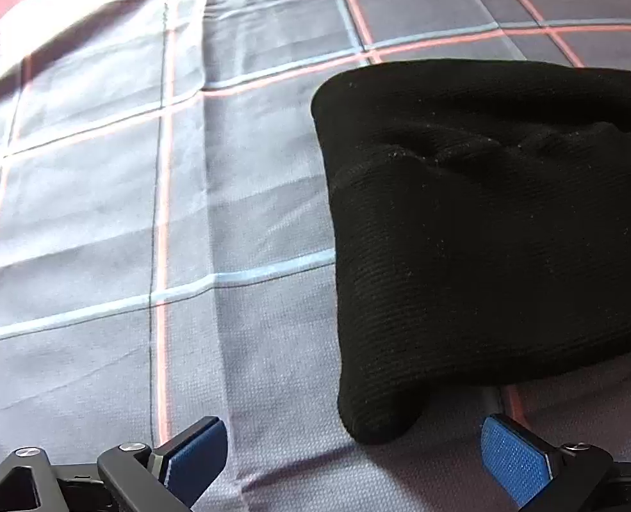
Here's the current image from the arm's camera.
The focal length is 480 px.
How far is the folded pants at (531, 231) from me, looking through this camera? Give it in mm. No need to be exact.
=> 182
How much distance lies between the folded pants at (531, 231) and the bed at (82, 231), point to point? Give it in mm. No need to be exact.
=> 254
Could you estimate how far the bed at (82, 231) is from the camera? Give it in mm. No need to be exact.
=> 279
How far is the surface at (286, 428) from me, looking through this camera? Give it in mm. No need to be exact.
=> 194
